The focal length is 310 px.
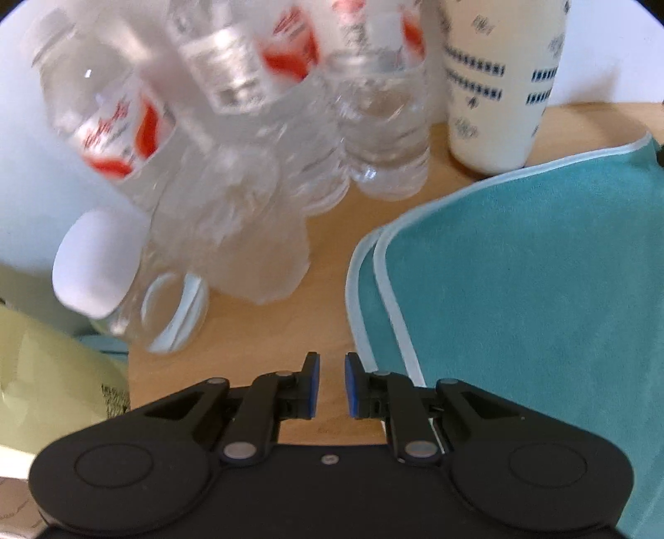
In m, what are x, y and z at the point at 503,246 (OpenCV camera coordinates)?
(0.114, -0.021, 0.186)

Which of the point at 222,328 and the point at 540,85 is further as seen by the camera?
the point at 222,328

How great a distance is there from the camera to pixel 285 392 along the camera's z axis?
0.093 meters

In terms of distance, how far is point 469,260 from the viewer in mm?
190

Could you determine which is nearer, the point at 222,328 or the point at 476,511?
the point at 476,511

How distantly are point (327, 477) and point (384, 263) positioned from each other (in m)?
0.168

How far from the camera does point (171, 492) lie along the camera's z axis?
0.131 feet

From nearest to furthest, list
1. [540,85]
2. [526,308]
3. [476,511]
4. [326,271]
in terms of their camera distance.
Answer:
[476,511] < [540,85] < [526,308] < [326,271]

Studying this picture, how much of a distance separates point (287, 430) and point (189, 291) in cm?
11.7

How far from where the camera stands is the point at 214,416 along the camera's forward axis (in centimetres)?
7.3

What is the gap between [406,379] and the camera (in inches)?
3.70

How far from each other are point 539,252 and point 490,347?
0.075 meters

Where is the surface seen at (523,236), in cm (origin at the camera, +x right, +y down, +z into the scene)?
(13.1, -2.8, 18.4)

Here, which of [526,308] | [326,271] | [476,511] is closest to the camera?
[476,511]

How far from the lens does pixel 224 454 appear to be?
53 millimetres

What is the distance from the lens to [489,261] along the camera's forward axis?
18.5 centimetres

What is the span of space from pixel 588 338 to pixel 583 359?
1.4 cm

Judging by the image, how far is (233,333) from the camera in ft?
0.718

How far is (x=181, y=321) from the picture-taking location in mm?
206

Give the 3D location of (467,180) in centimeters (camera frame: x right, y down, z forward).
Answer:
(10.6, -7.6, 21.9)

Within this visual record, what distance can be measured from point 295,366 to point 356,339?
44mm

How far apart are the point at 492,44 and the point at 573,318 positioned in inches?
6.50

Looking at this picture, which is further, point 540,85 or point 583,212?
point 583,212
